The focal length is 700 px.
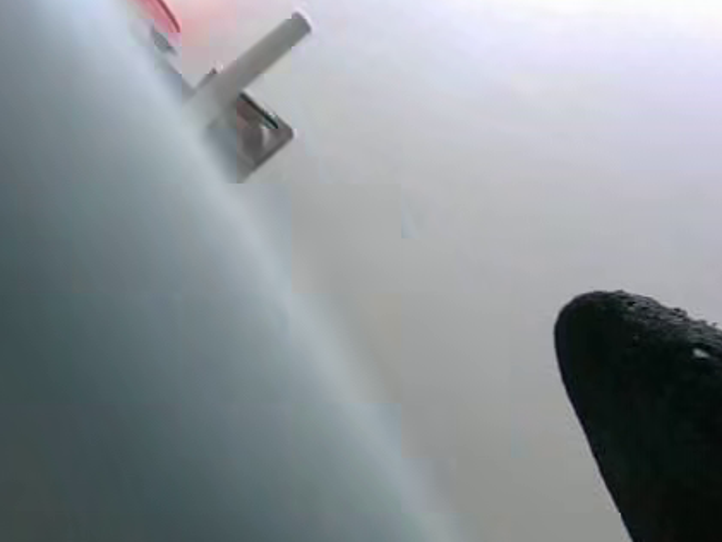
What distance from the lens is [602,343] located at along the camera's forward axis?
0.289 feet

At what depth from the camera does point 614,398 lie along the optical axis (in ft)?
0.278

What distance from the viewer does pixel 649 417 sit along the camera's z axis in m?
0.078

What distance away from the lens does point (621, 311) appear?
89 mm

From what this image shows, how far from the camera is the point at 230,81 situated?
0.697m

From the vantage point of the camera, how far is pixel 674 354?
0.078 meters

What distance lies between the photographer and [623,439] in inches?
3.25

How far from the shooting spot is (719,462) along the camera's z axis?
2.70 inches
